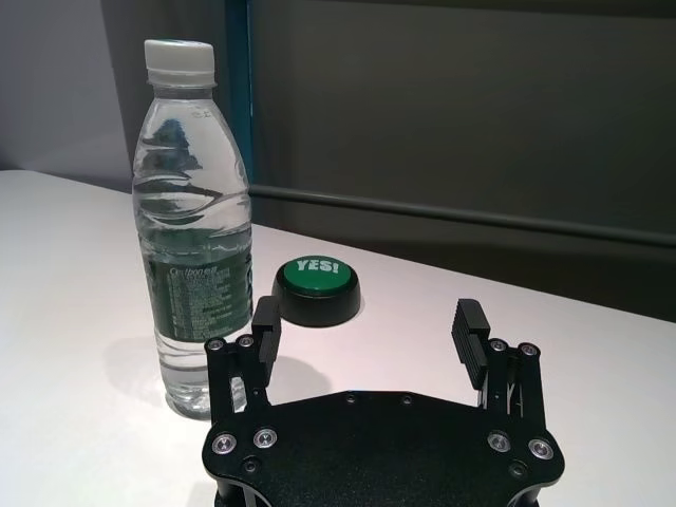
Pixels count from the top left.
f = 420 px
Question: When you look at this picture and think about how far things are from the camera, which would you say is nearer, point 192,120 or point 545,303?
Answer: point 192,120

Question: Give a pixel on the low black button, and its distance along the optical axis in mm. It may not be in the frame, in which case answer 'can't see it'.
Answer: 316,287, 378 mm

